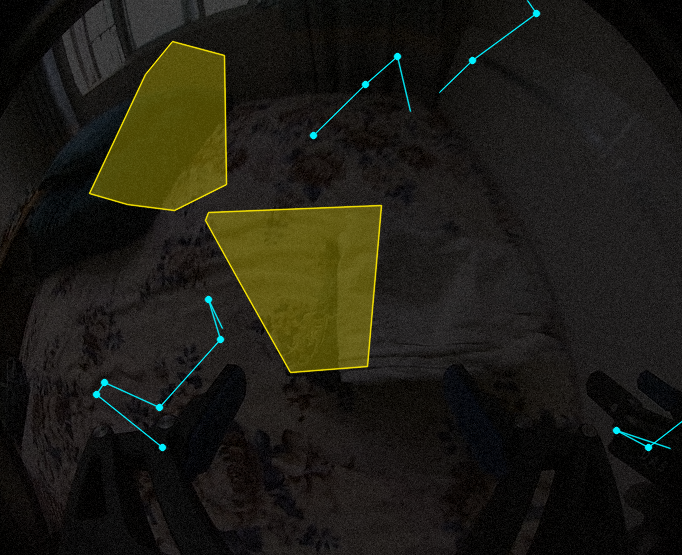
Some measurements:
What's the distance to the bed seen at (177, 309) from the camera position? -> ~43.1 centimeters
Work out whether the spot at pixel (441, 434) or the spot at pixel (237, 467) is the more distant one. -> The spot at pixel (441, 434)
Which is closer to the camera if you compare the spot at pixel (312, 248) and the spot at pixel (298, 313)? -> The spot at pixel (298, 313)
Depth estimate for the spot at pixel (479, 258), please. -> ~37.3 centimeters
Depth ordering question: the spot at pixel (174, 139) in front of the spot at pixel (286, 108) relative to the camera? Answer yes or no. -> Yes
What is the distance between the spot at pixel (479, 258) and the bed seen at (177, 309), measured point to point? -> ~54.0 centimeters
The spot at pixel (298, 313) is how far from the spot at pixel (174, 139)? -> ~79.8 centimeters
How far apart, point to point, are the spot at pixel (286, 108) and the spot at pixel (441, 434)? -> ~110.6 centimeters
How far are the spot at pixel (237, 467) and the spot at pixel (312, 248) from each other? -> ~41.2 centimeters
